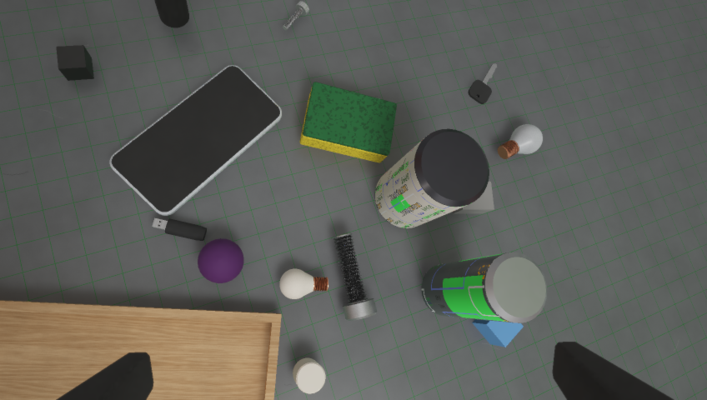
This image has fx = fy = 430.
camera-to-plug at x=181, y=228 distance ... 39.5 centimetres
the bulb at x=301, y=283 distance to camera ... 39.5 centimetres
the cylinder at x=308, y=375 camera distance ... 37.7 centimetres
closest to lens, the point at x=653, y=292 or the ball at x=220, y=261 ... The ball at x=220, y=261
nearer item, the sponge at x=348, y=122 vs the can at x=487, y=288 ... The can
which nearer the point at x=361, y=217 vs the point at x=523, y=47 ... The point at x=361, y=217
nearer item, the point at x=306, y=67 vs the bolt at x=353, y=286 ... The bolt at x=353, y=286
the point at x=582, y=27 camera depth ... 57.9 centimetres
